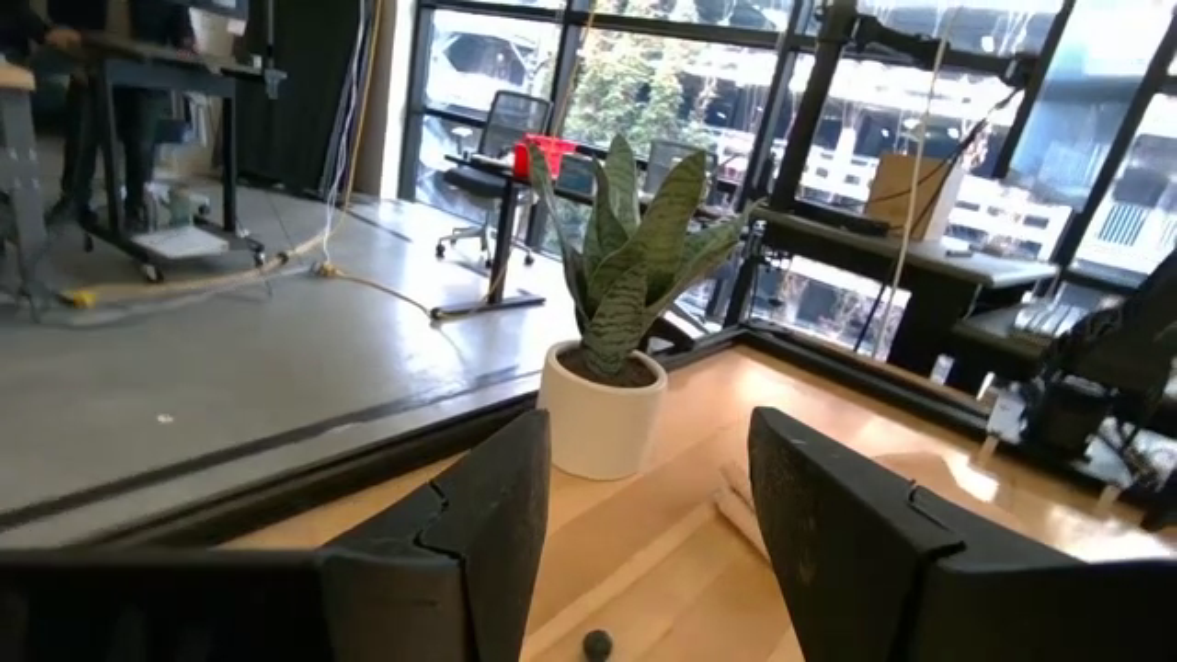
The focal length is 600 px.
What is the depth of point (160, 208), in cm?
302.4
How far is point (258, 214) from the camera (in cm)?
390.2
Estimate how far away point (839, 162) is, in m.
3.15
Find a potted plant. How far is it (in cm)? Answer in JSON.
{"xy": [639, 260], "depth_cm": 40.9}
